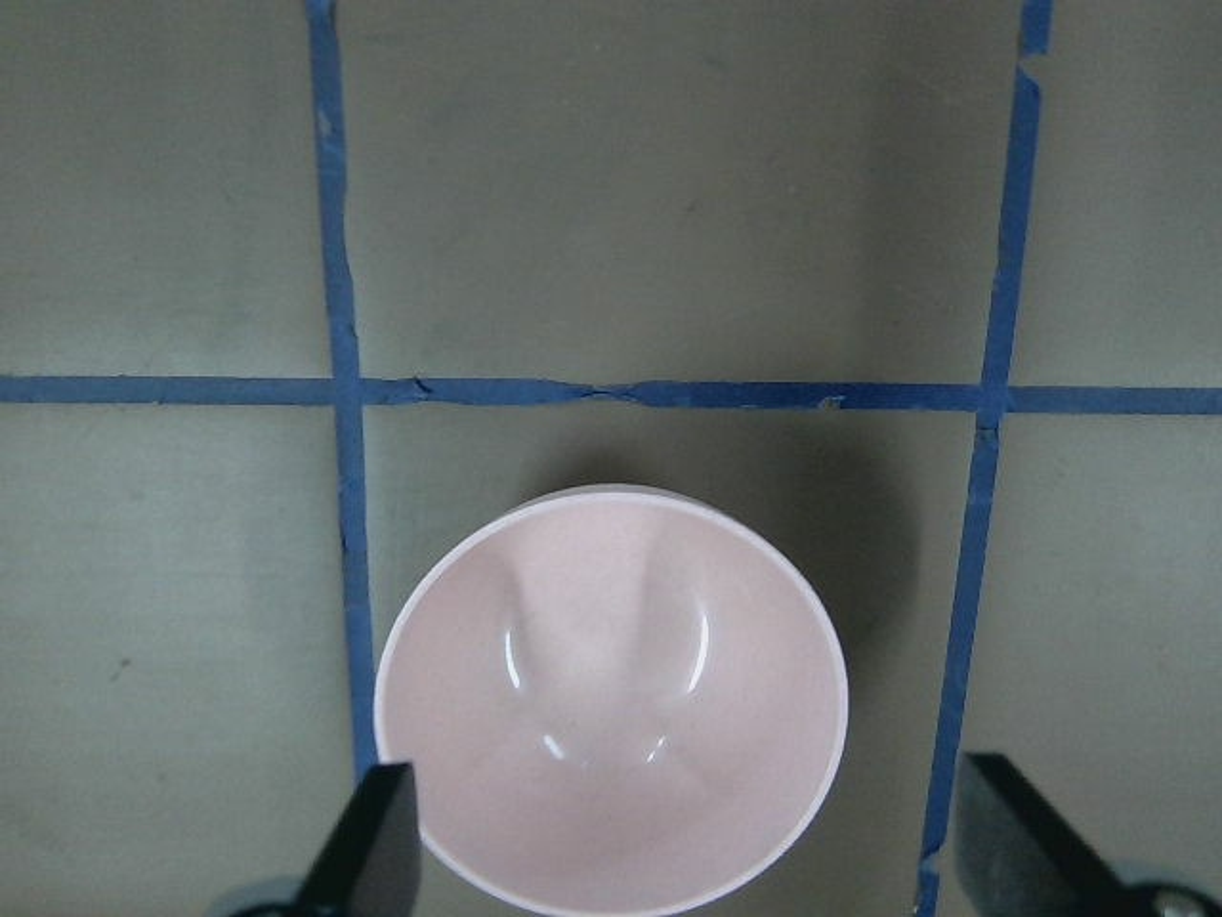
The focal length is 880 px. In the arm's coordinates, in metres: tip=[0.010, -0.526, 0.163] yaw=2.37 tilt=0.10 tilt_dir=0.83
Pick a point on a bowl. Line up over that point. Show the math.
Bowl: at (613, 692)
Where the gripper would land: (647, 534)
Error right in the image ≈ -0.014 m
Error up in the image ≈ -0.066 m
Image right, in the arm's axes = (cos(yaw), sin(yaw)) = (cos(2.37), sin(2.37)) = (-0.717, 0.697)
Image up, in the arm's axes = (-sin(yaw), cos(yaw)) = (-0.697, -0.717)
Move = error right · image right + error up · image up = -0.014 · (-0.717, 0.697) + (-0.066) · (-0.697, -0.717) = (0.056, 0.038) m
New position = tip + move = (0.010, -0.526) + (0.056, 0.038) = (0.066, -0.488) m
Length of the move = √(0.056² + 0.038²) = 0.068 m
Lined up before moving (within 0.02 m)? 0.068 ≥ 0.02, so no
